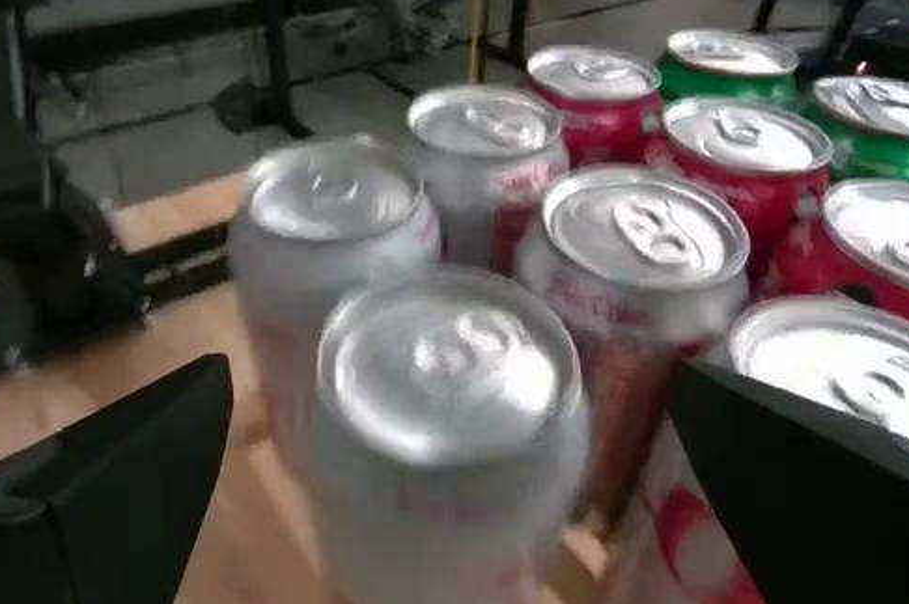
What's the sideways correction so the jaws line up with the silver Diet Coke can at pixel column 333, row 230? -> 3.1 cm left
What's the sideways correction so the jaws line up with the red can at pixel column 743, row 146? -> 9.9 cm right
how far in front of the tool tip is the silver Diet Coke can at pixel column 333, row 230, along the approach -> 5.8 cm
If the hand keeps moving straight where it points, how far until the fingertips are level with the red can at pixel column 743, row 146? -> 10.6 cm
